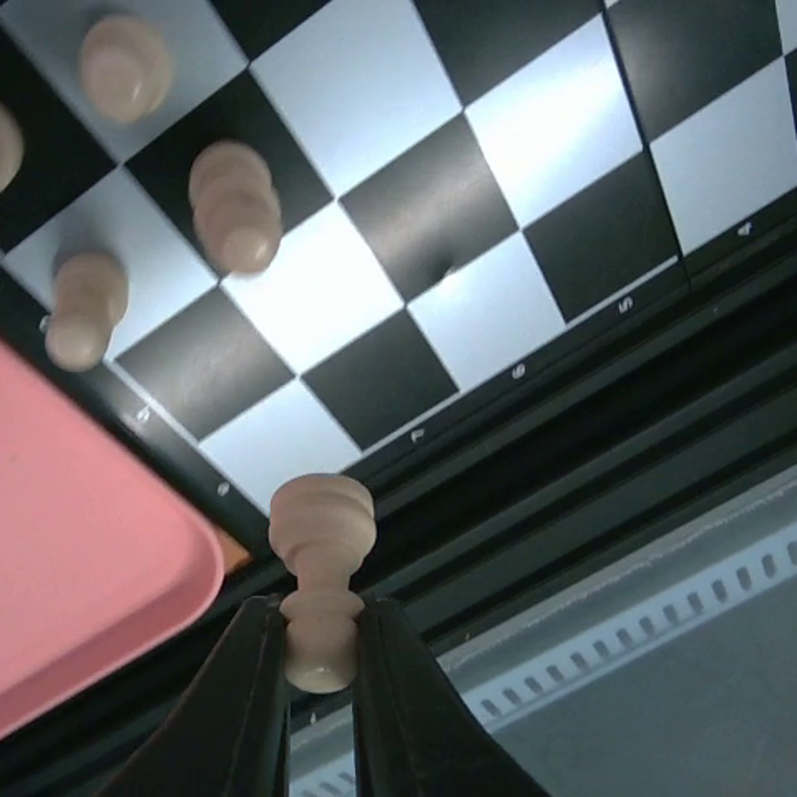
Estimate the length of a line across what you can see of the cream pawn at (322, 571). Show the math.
True size: about 3.2 cm
Edge pixels: (322, 474), (322, 693)
Apparent size = 693 - 474 = 219 px
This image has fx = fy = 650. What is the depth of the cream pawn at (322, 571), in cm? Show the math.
Distance = focal length * true size / apparent size = 650 * 3.2 / 219 = 9.5 cm
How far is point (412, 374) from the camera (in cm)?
16.8
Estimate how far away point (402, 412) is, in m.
0.174
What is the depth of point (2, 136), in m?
0.115
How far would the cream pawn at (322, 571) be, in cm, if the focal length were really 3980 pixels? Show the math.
Distance = focal length * true size / apparent size = 3980 * 3.2 / 219 = 58.2 cm
